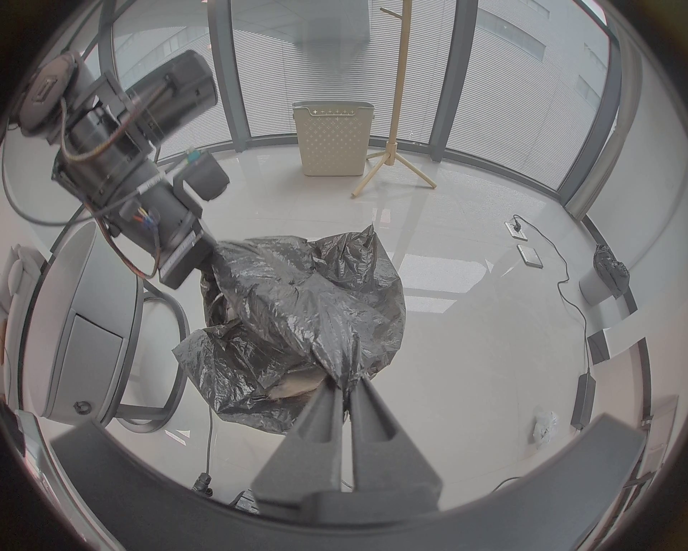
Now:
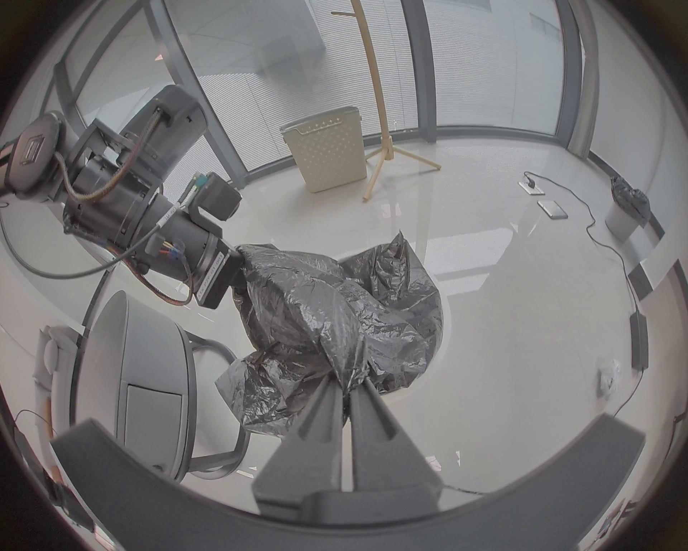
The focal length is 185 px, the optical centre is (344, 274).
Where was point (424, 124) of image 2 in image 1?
[435, 142]
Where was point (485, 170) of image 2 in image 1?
[477, 202]
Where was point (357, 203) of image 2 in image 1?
[345, 197]
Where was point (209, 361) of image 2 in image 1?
[159, 314]
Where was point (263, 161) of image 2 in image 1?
[270, 131]
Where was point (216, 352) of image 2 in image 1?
[168, 307]
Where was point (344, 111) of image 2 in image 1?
[359, 105]
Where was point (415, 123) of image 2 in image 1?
[426, 138]
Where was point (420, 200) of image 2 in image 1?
[406, 212]
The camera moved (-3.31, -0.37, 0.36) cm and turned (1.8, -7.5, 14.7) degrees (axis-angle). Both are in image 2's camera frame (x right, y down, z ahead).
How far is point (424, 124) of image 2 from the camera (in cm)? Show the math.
Match in image 1: (435, 142)
Lens distortion: too large to triangulate
Depth ≈ 98.6 cm
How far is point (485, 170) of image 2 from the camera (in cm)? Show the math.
Match in image 1: (477, 202)
Lens distortion: too large to triangulate
Depth ≈ 74.9 cm
